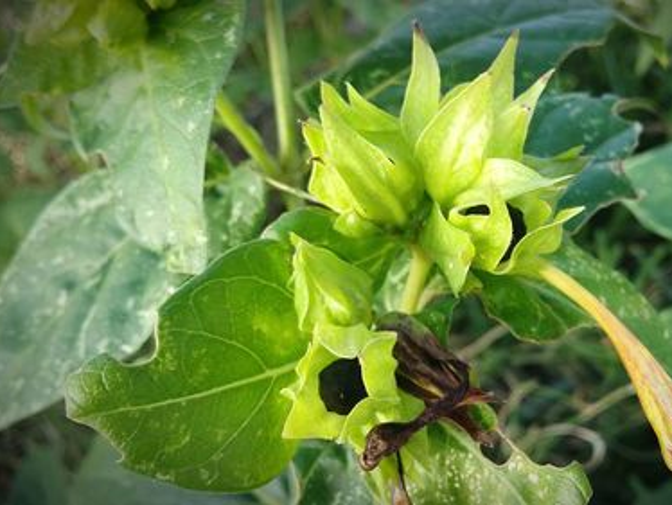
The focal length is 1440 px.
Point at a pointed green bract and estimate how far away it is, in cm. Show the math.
Location: (457, 142)
Edges: (435, 200), (484, 74)
Size in pixels = √((484 - 435)² + (200 - 74)²) = 135 px
True size ≈ 1.6 cm
Distance from the camera = focal length × true size / size in pixels = 1440 × 1.6 / 135 = 17.1 cm
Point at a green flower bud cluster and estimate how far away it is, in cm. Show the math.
Location: (439, 169)
Edges: (306, 123), (568, 216)
Size in pixels = √((568 - 306)² + (216 - 123)²) = 278 px
True size ≈ 3.3 cm
Distance from the camera = focal length × true size / size in pixels = 1440 × 3.3 / 278 = 17.1 cm
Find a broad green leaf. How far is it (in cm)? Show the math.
Location: (205, 378)
Edges: (139, 471), (290, 263)
Size in pixels = √((290 - 139)² + (471 - 263)²) = 257 px
True size ≈ 3.0 cm
Distance from the camera = focal length × true size / size in pixels = 1440 × 3.0 / 257 = 16.8 cm
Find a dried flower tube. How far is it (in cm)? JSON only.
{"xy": [649, 385], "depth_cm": 15.8}
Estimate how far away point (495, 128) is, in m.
0.170
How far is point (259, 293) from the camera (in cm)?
17.2
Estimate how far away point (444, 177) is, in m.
0.170
